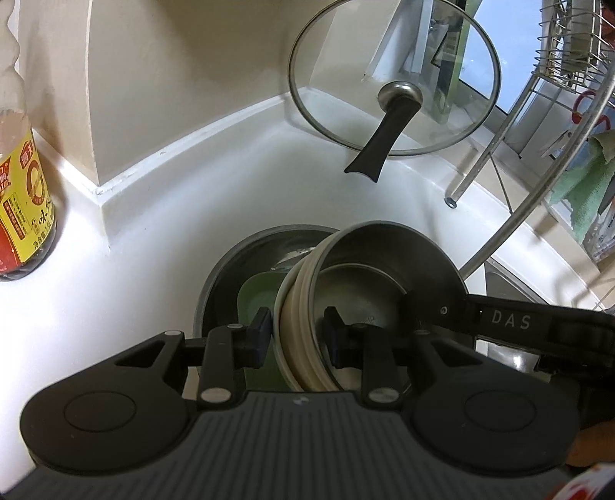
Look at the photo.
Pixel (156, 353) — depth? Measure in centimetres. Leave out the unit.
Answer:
8.3
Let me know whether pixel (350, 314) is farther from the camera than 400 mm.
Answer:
no
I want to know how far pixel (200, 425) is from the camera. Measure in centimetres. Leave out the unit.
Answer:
4.8
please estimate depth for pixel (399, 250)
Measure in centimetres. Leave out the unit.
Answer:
17.8
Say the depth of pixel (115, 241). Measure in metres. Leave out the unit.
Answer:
0.237
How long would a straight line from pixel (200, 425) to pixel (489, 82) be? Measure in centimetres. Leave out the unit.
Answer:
76.6
